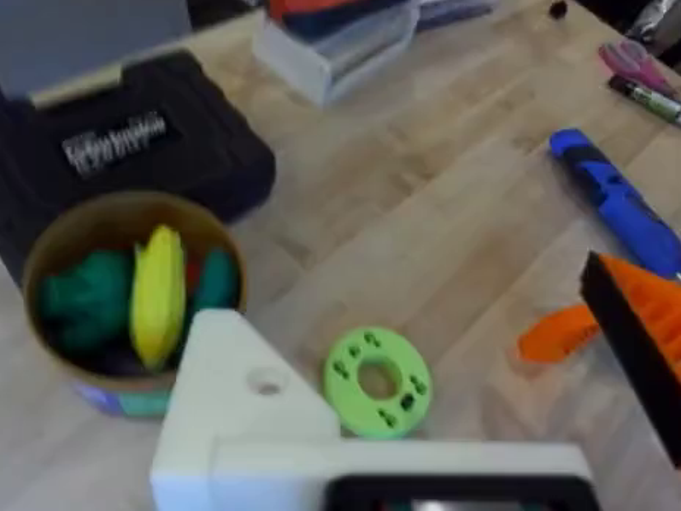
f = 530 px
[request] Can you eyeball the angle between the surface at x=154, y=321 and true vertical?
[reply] Approximately 55 deg
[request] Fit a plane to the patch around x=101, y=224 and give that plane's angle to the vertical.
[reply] Approximately 18 deg
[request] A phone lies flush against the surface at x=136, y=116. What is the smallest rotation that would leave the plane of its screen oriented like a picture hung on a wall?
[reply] Approximately 89 deg
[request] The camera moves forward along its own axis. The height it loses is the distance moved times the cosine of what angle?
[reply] Approximately 34 deg
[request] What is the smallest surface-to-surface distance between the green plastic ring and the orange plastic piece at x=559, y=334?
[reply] Approximately 101 mm
